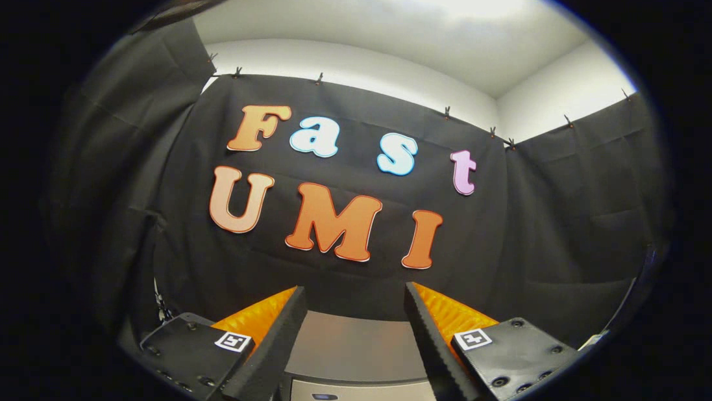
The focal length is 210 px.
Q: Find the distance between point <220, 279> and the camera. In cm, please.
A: About 77.8 centimetres.
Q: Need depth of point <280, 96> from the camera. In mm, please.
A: It's roughly 1017 millimetres from the lens.
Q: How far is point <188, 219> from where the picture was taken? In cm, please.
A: The depth is 80.8 centimetres.
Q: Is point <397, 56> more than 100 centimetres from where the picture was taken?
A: yes
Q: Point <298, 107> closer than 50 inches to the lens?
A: yes
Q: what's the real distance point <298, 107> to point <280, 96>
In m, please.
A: Around 0.162 metres, point to point.
